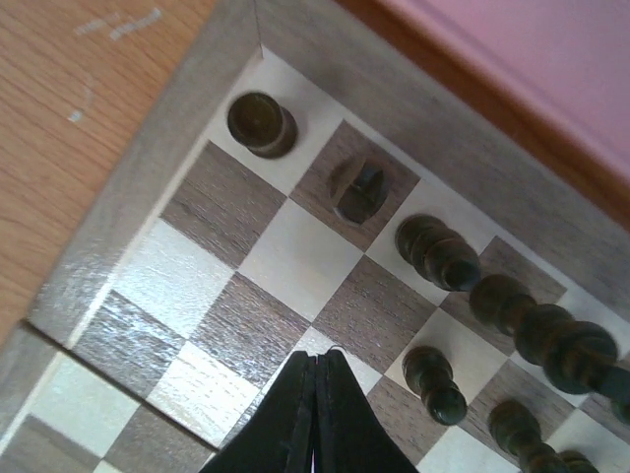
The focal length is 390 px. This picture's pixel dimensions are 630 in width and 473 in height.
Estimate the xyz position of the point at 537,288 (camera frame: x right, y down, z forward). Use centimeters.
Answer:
(7.3, 1.7, 12.6)

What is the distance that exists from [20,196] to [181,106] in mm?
84

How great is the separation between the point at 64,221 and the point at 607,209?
0.21 m

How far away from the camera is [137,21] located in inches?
5.49

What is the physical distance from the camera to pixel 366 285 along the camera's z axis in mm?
127

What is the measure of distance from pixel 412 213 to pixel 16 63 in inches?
6.12

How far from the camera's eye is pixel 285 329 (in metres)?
0.13

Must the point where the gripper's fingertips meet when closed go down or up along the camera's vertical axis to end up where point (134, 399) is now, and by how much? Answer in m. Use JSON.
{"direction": "down", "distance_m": 0.024}

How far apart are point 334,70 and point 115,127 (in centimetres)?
8.7

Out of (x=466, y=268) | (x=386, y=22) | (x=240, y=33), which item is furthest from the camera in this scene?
(x=386, y=22)

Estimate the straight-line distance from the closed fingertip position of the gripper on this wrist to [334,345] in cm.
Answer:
3.5

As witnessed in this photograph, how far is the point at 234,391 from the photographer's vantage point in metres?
0.13

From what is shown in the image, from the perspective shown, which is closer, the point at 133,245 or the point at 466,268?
the point at 466,268

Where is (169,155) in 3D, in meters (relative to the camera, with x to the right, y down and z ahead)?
(-0.046, -0.026, 0.122)

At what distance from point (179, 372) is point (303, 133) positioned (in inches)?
3.59

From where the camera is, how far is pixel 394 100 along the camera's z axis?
11.8 centimetres

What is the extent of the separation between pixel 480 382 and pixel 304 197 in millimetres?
87

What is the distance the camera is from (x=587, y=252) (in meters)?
0.12

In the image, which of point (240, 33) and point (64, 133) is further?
point (64, 133)

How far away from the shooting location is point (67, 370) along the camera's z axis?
133mm

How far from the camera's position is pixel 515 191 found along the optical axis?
4.77 inches

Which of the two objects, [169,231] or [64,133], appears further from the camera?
[64,133]

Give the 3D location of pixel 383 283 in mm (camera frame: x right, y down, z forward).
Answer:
(22, 16, 126)

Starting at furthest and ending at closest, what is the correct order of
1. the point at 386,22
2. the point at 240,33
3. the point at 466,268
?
the point at 386,22 → the point at 240,33 → the point at 466,268

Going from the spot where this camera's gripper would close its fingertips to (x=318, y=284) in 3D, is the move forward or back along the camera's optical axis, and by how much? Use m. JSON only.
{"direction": "forward", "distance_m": 0.032}

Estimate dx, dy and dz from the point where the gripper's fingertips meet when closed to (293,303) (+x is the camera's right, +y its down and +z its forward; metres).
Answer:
(-0.008, -0.012, 0.033)

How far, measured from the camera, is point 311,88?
0.12m
